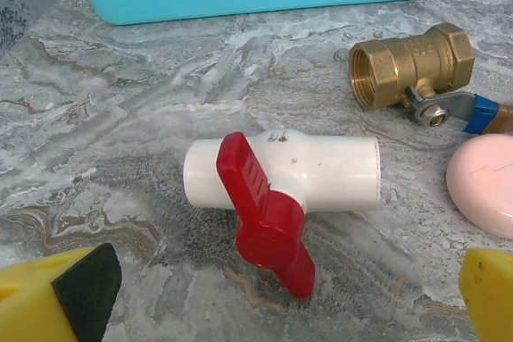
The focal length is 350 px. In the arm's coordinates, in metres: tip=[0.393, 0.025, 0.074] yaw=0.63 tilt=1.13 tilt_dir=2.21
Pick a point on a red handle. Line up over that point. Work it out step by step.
Red handle: at (270, 229)
Where the gripper would land: (288, 318)
Error right in the picture ≈ -0.005 m
Error up in the picture ≈ 0.017 m
Picture right, in the arm's axes = (cos(yaw), sin(yaw)) = (cos(0.63), sin(0.63)) = (0.808, 0.589)
Picture up, in the arm's axes = (-sin(yaw), cos(yaw)) = (-0.589, 0.808)
Move = error right × picture right + error up × picture up = -0.005 × (0.808, 0.589) + 0.017 × (-0.589, 0.808) = (-0.014, 0.011) m
Goal = tip + move = (0.393, 0.025) + (-0.014, 0.011) = (0.379, 0.036) m
Length of the move = √((-0.014)² + 0.011²) = 0.018 m
Lined up to begin with (within 0.02 m)? 0.018 < 0.02, so yes
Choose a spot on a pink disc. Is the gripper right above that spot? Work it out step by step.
Pink disc: at (505, 186)
Where the gripper would land: (288, 318)
Error right in the picture ≈ 0.093 m
Error up in the picture ≈ 0.046 m
Picture right, in the arm's axes = (cos(yaw), sin(yaw)) = (cos(0.63), sin(0.63)) = (0.808, 0.589)
Picture up, in the arm's axes = (-sin(yaw), cos(yaw)) = (-0.589, 0.808)
Move = error right × picture right + error up × picture up = 0.093 × (0.808, 0.589) + 0.046 × (-0.589, 0.808) = (0.048, 0.092) m
Goal = tip + move = (0.393, 0.025) + (0.048, 0.092) = (0.441, 0.117) m
Length of the move = √(0.048² + 0.092²) = 0.104 m
Lined up (within 0.02 m)? 0.104 ≥ 0.02, so no
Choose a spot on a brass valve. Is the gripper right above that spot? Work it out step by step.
Brass valve: at (414, 69)
Where the gripper would land: (288, 318)
Error right in the picture ≈ 0.066 m
Error up in the picture ≈ 0.107 m
Picture right, in the arm's axes = (cos(yaw), sin(yaw)) = (cos(0.63), sin(0.63)) = (0.808, 0.589)
Picture up, in the arm's axes = (-sin(yaw), cos(yaw)) = (-0.589, 0.808)
Move = error right × picture right + error up × picture up = 0.066 × (0.808, 0.589) + 0.107 × (-0.589, 0.808) = (-0.010, 0.125) m
Goal = tip + move = (0.393, 0.025) + (-0.010, 0.125) = (0.383, 0.150) m
Length of the move = √((-0.010)² + 0.125²) = 0.125 m
Lined up (within 0.02 m)? 0.125 ≥ 0.02, so no
